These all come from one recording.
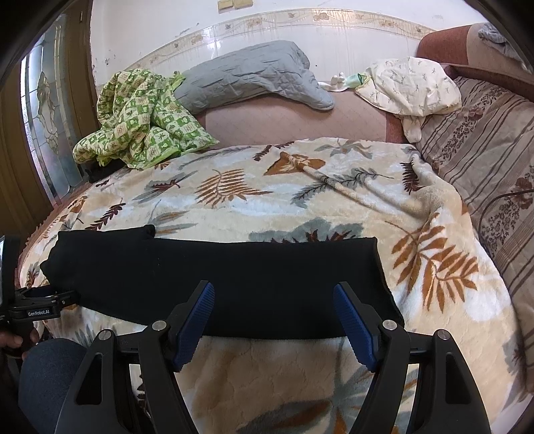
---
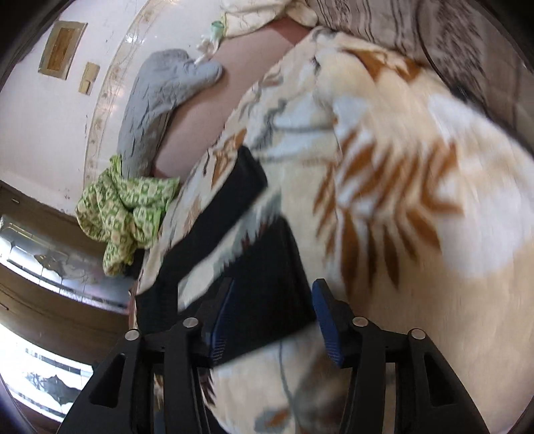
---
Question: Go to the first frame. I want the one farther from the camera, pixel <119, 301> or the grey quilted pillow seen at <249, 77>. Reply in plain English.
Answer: Between pixel <119, 301> and the grey quilted pillow seen at <249, 77>, the object deeper in the scene is the grey quilted pillow seen at <249, 77>.

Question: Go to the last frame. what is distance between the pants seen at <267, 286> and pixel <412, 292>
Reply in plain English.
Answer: Taking depth into account, the pants seen at <267, 286> and pixel <412, 292> are 12.5 centimeters apart.

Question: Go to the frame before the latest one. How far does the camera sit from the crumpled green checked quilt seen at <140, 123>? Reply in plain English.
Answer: The crumpled green checked quilt seen at <140, 123> is at a depth of 51.9 centimeters.

